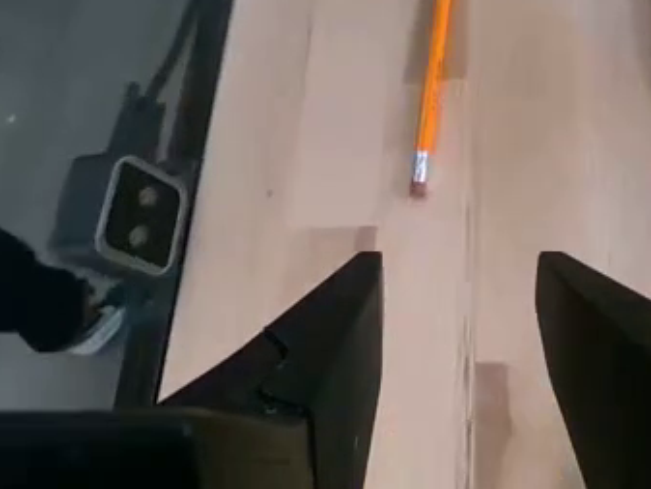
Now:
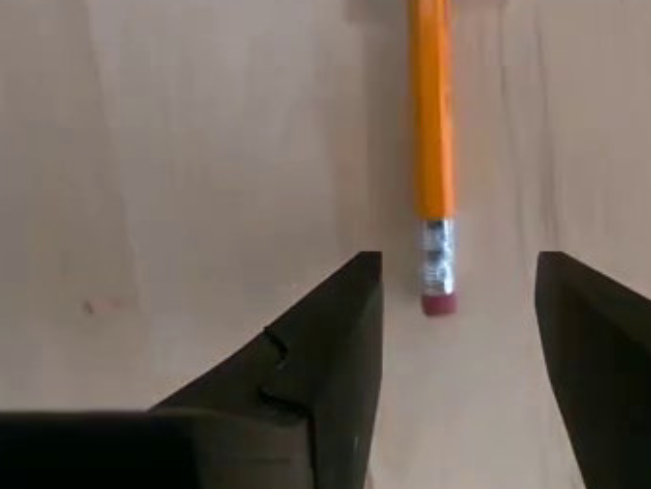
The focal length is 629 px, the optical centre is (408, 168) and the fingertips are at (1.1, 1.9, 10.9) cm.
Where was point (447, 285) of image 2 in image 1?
[423, 177]
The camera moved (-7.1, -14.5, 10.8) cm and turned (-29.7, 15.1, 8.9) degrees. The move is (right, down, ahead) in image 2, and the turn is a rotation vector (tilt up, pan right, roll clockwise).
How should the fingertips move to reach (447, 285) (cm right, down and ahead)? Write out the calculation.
Match in image 1: (423, 177)
Lens distortion: small
Without the rotation = (423, 177) rotated by (29.7, -15.1, -8.9) degrees = (213, -174)
Parallax in y = -174 - 285 = -459 px
Pixels from centre = -174 - 168 = -342 px
Depth = (focal length * move down - pixels from centre * move ahead) / parallax = (629 * (-14.5) - (-342) * 10.8) / (-459) = (-9120.5 - (-3693.6)) / (-459) = -5426.9 / (-459) = 11.8 cm
Right of the camera = (x - centre x) * depth / focal length = (447 - 408) * 11.8 / 629 = 0.7 cm
Down from the camera = (y - centre y) * depth / focal length = (285 - 168) * 11.8 / 629 = 2.2 cm
From the fingertips = (right, down, depth) - fingertips = (0.7, 2.2, 11.8) - (1.1, 1.9, 10.9) = (-0.4, 0.3, 0.9) cm
Would closing now pinch that exact spot? maybe
